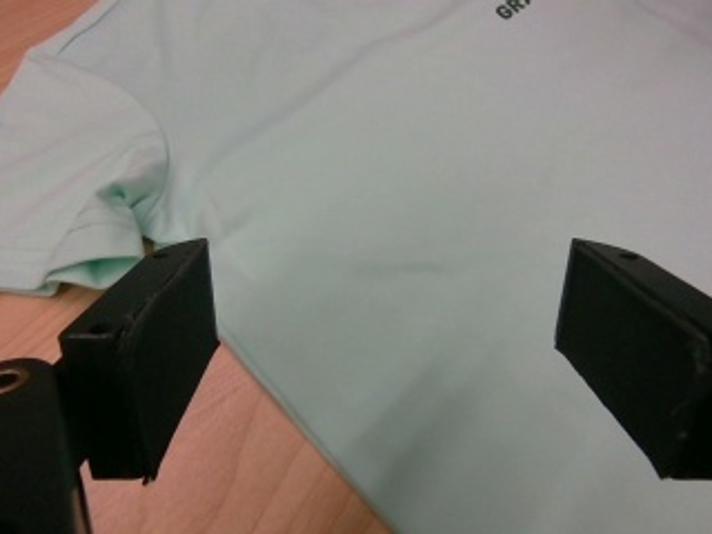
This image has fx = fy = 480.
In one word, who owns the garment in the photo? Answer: Unknown
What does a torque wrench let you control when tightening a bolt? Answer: It lets you control how much turning force is applied to the bolt.
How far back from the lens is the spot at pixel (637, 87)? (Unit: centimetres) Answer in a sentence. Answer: The estimated depth of the spot at pixel (637, 87) from the camera is 22.3 centimeters.
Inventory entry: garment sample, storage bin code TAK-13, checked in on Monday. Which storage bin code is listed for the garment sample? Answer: The storage bin code listed is TAK-13.
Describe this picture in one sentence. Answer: A pale shirt with some dark lettering lies on a wood-grain surface, with black gripper jaws in the foreground.
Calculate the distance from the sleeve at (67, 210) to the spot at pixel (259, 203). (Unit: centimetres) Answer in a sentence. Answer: Taking depth into account, the sleeve at (67, 210) and the spot at pixel (259, 203) are 8.1 centimeters apart.
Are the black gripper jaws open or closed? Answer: Open
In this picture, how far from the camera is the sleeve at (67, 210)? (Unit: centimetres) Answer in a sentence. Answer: From the lens, the sleeve at (67, 210) is about 20.0 centimeters away.
